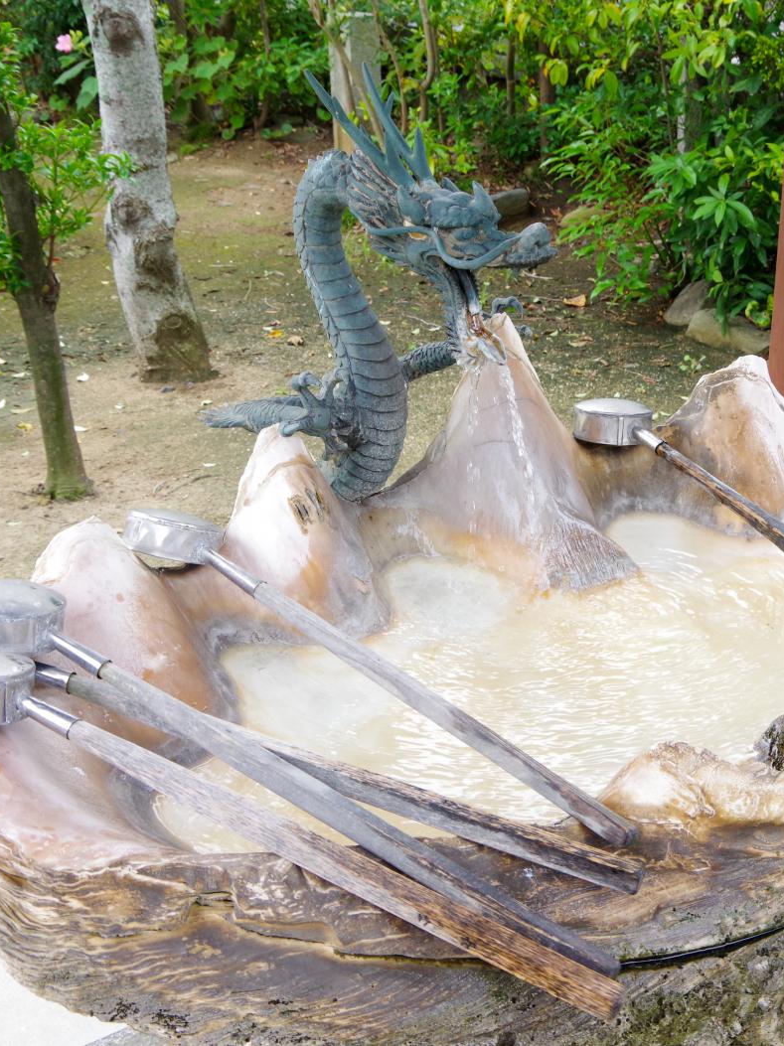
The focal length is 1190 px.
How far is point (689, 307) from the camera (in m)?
5.80
